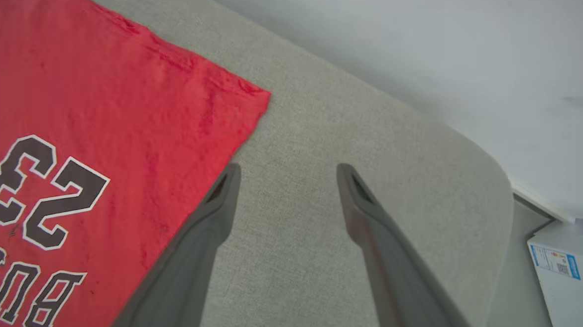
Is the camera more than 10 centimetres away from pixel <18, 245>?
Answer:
yes
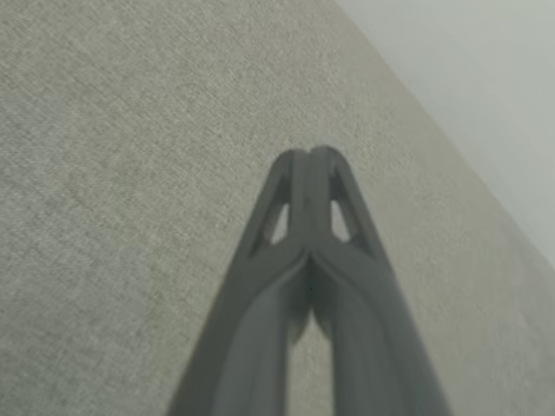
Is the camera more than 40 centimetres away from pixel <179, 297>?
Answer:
no
